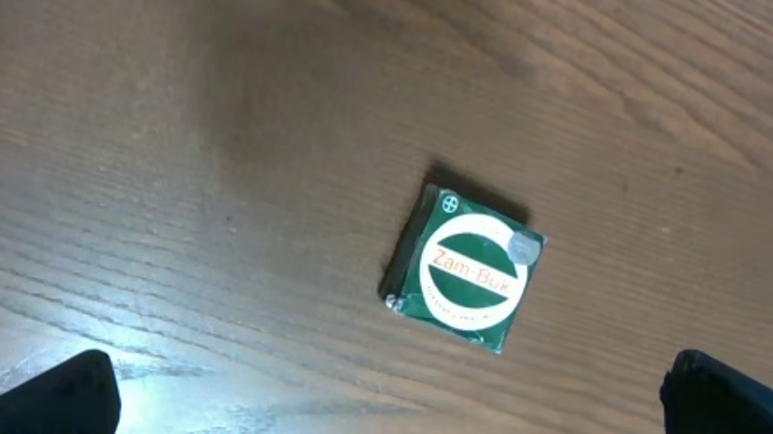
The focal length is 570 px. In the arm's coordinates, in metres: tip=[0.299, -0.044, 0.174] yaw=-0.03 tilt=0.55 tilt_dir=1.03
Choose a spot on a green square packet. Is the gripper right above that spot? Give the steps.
Green square packet: at (469, 252)
Where the gripper would land: (270, 260)
Gap right in the picture ≈ 0.090 m
Gap up in the picture ≈ 0.006 m
Picture right, in the arm's axes = (cos(yaw), sin(yaw)) = (cos(-0.03), sin(-0.03)) = (1.000, -0.030)
Picture up, in the arm's axes = (-sin(yaw), cos(yaw)) = (0.030, 1.000)
Move = gap right * picture right + gap up * picture up = 0.090 * (1.000, -0.030) + 0.006 * (0.030, 1.000) = (0.090, 0.003) m
Goal = tip + move = (0.299, -0.044) + (0.090, 0.003) = (0.389, -0.041) m
Distance to move = sqrt(0.090^2 + 0.003^2) = 0.090 m
Lined up (within 0.02 m)? 0.090 >= 0.02, so no
